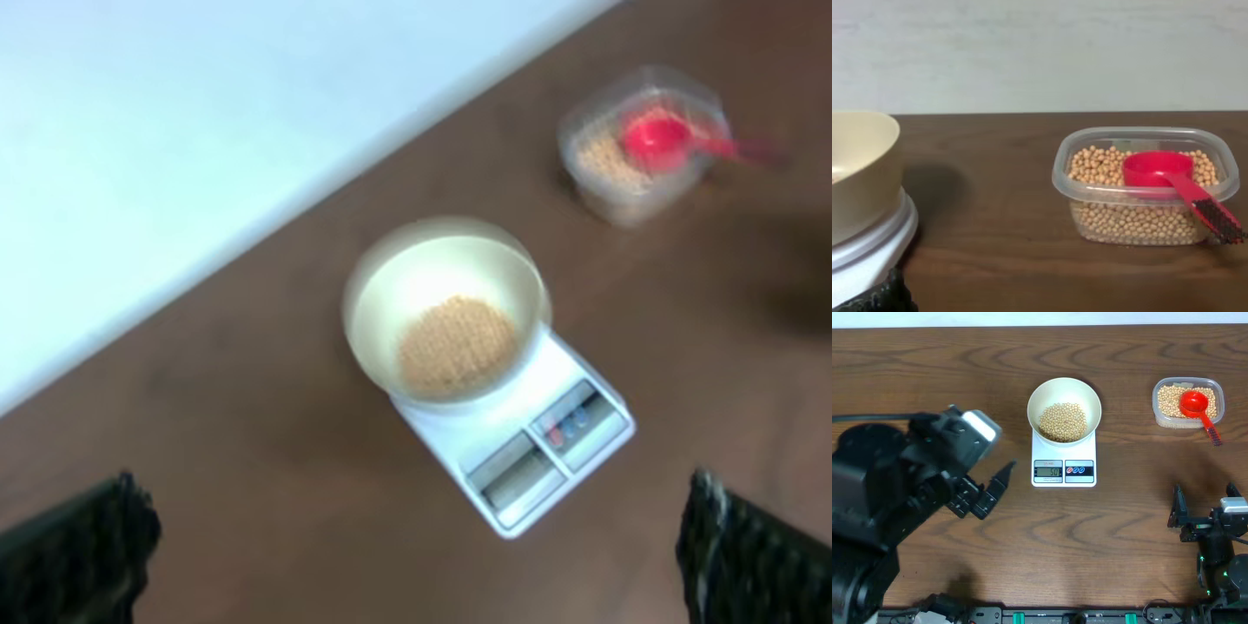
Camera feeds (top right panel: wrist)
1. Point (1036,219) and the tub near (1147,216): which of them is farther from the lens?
Point (1036,219)
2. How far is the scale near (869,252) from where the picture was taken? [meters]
0.338 m
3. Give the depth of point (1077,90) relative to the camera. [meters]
0.604 m
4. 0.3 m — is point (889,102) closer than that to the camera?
Nope
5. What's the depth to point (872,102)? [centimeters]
66.6 cm
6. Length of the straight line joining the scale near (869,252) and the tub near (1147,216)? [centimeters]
23.2 cm
